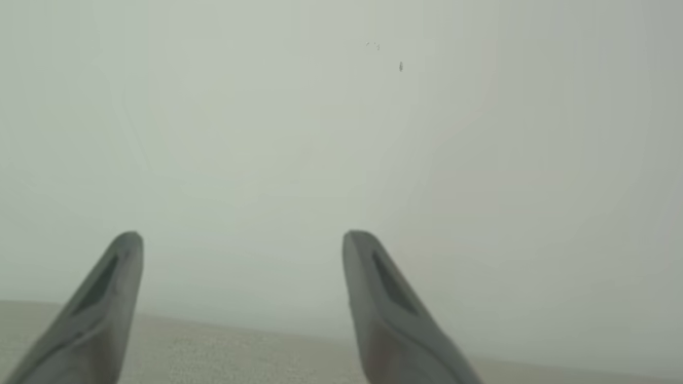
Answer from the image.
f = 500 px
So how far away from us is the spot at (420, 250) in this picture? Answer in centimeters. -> I'd say 61.3 cm.
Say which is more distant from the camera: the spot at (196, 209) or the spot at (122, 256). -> The farther one is the spot at (196, 209).
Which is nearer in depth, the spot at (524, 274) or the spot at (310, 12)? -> The spot at (310, 12) is closer.
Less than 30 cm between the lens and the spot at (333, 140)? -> no
